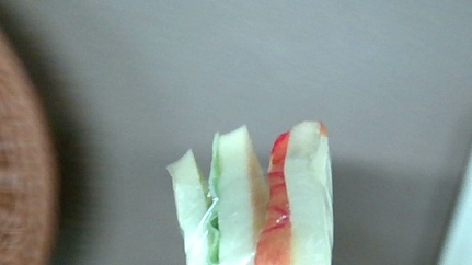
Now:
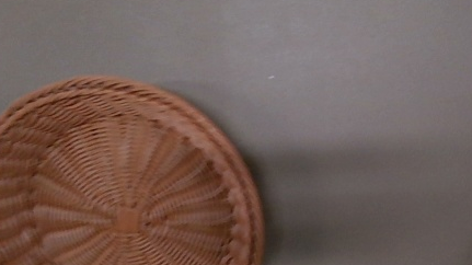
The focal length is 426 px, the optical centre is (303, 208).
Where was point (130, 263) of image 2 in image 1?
out of view
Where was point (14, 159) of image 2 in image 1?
out of view
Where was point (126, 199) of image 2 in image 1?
out of view
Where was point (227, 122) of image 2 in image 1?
[53, 36]
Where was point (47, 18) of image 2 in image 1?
out of view
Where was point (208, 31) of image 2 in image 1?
out of view
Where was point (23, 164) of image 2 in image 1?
out of view
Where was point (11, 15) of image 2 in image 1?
out of view
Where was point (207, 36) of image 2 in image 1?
out of view
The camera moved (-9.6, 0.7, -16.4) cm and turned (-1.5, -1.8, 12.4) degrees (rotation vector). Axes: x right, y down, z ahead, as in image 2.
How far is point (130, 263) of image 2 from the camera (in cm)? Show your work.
Match in image 1: out of view, so can't triangulate
Estimated depth ~ 47.3 cm
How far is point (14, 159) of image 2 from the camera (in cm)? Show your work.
Match in image 1: out of view, so can't triangulate
Estimated depth ~ 42.1 cm
